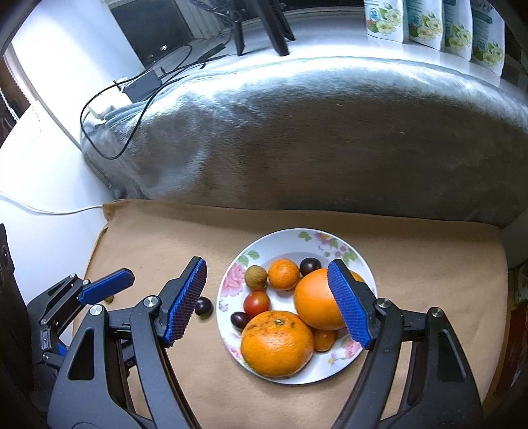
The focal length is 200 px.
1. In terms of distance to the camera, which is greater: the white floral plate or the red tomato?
red tomato
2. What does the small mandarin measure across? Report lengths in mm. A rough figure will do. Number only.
37
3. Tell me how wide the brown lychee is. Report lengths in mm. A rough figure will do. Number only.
27
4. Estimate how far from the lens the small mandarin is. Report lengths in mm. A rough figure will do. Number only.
215
